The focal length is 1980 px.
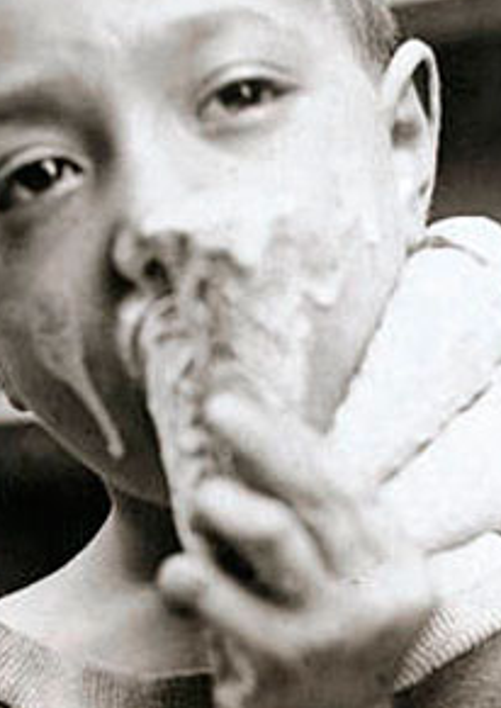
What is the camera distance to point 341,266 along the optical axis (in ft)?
1.75

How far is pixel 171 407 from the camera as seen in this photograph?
1.69 feet

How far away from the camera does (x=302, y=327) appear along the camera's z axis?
0.52 m

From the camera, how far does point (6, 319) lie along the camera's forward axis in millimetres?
561

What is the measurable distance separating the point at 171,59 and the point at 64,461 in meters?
0.16

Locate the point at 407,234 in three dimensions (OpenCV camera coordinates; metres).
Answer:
(0.04, -0.03, 0.56)

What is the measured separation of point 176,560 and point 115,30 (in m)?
0.14

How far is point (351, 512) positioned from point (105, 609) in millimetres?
151

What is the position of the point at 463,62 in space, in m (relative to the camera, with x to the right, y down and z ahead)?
(0.06, -0.09, 0.60)

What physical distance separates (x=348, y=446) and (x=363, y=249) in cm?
5

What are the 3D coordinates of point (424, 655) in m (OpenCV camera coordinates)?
(0.05, 0.08, 0.53)

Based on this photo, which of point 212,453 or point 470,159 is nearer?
point 212,453

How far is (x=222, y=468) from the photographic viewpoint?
0.49 metres

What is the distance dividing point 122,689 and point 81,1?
0.20 m

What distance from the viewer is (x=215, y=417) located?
19.2 inches

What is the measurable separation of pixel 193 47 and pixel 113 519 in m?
0.16

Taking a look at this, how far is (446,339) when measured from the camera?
0.54 m

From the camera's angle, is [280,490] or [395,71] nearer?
[280,490]

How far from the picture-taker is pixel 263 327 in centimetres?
51

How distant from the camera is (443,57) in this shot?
1.97ft

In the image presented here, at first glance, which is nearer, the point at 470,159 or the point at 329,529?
the point at 329,529
